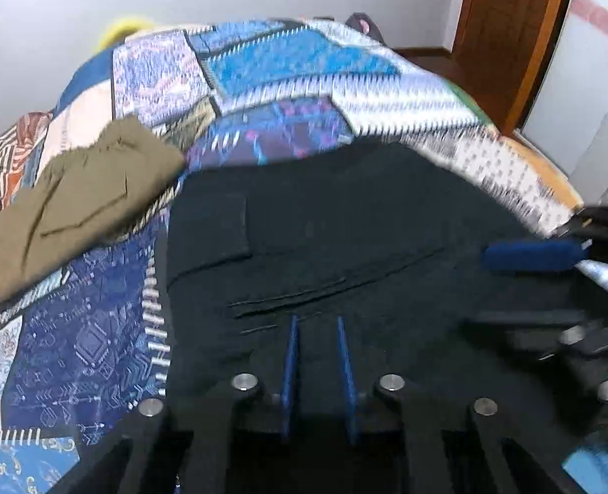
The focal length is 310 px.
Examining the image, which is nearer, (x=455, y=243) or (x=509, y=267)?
(x=509, y=267)

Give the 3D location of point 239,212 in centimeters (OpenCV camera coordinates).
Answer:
(-3.3, -1.8, 15.6)

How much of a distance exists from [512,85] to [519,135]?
644 millimetres

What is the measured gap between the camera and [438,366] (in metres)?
0.12

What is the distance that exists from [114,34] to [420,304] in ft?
5.03

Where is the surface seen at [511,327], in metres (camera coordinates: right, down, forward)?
(0.080, 0.031, 0.096)

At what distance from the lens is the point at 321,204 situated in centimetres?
17.4

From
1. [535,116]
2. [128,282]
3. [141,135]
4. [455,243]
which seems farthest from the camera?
[535,116]

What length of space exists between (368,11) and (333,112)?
1.71 meters

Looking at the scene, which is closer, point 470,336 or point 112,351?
point 470,336

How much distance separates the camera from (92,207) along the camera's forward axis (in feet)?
0.86

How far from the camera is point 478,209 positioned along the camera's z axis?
0.19 metres

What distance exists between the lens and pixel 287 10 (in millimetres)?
1240

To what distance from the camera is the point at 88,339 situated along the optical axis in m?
0.19

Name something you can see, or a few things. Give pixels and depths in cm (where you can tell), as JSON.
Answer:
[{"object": "patchwork bedspread", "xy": [264, 71]}, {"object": "wooden door", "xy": [513, 26], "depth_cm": 116.3}]

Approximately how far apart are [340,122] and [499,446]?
12.37 inches

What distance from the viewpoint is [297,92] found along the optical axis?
31.8cm

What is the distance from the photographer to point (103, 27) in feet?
2.81
